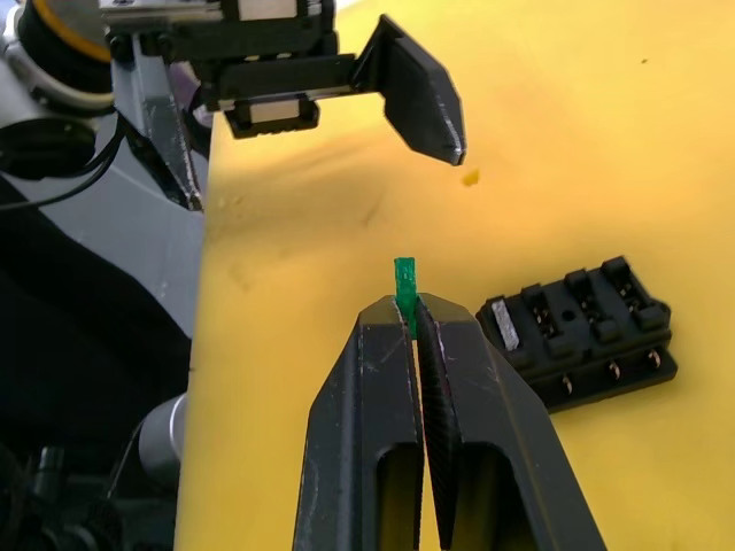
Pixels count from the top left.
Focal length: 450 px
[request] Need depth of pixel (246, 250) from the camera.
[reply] In this image, the depth of pixel (246, 250) is roughly 29.2cm.
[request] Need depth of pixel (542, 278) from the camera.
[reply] In this image, the depth of pixel (542, 278) is roughly 21.2cm.
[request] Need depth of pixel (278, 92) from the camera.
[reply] In this image, the depth of pixel (278, 92) is roughly 17.4cm.
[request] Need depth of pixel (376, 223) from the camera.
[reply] In this image, the depth of pixel (376, 223) is roughly 26.8cm.
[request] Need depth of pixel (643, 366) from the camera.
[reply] In this image, the depth of pixel (643, 366) is roughly 16.7cm.
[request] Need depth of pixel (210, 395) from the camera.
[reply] In this image, the depth of pixel (210, 395) is roughly 23.5cm.
